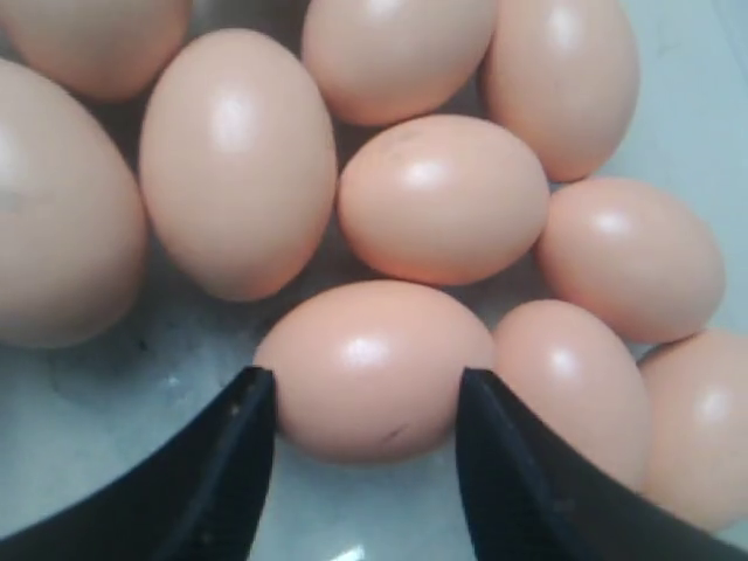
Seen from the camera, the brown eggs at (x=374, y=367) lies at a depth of 112 mm.
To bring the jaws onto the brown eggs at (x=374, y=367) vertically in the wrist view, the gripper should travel 12 mm up.
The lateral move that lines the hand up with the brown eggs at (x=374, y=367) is 1 mm right.
